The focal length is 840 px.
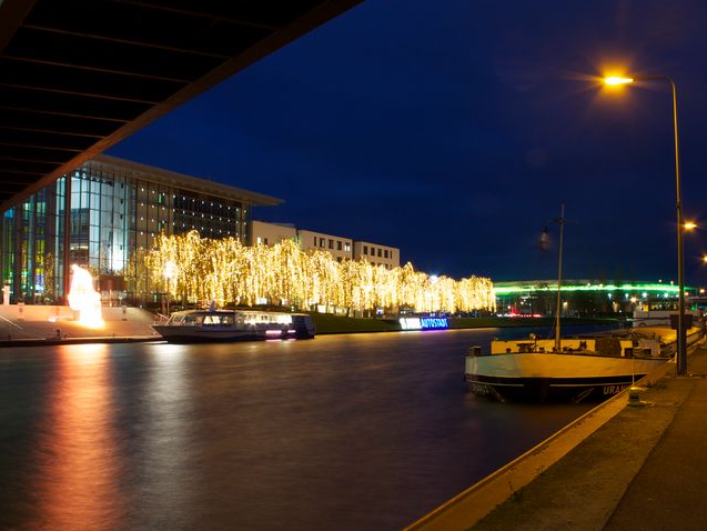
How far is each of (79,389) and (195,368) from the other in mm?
11628

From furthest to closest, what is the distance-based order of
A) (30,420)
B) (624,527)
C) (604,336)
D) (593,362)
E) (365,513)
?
(604,336) > (593,362) > (30,420) > (365,513) > (624,527)

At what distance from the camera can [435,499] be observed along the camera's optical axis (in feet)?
41.1

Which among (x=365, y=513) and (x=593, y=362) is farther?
(x=593, y=362)

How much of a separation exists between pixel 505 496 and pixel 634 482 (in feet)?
5.92

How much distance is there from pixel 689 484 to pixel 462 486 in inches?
169

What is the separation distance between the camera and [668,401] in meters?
19.4

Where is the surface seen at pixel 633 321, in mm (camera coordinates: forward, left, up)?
(55320, -18650, -3743)

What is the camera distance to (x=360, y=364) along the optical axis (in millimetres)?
43923

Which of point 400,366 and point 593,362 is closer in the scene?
point 593,362

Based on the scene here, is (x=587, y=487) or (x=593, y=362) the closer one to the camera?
(x=587, y=487)

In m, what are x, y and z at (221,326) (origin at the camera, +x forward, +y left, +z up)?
(71.67, 11.10, -5.10)

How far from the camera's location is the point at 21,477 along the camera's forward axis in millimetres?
14258

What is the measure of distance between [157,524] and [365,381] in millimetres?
23309

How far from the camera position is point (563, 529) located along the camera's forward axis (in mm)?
7822

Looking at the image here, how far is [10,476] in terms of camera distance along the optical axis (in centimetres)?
1436

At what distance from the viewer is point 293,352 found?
2224 inches

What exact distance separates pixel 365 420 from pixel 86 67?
11.1 meters

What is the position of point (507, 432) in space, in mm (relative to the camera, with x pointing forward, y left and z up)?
(19585, -3615, -3912)

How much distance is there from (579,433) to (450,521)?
23.6 ft

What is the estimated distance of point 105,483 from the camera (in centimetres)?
1356

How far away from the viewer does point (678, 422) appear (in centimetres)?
1568

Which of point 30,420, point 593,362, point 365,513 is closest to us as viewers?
point 365,513
